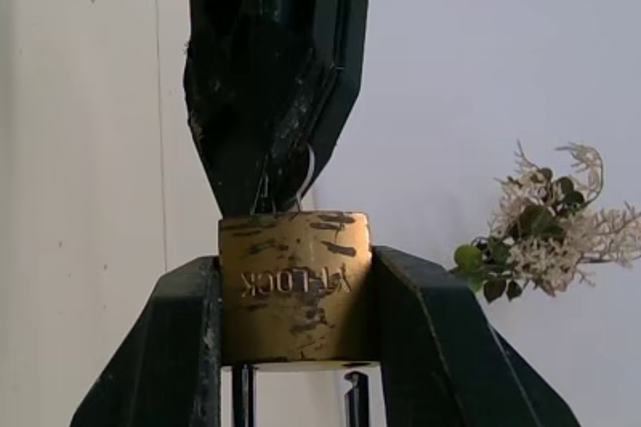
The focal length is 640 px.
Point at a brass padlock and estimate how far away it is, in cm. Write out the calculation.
Location: (292, 267)
Edge pixels: (296, 212), (300, 368)
Span in the image = √((300 - 296)² + (368 - 212)²) = 156 px
Physical span ≈ 2.3 cm
Distance = focal length × physical span / span in the image = 640 × 2.3 / 156 = 9.4 cm
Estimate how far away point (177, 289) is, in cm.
8.8
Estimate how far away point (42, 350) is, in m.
0.228
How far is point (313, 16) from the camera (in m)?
0.107
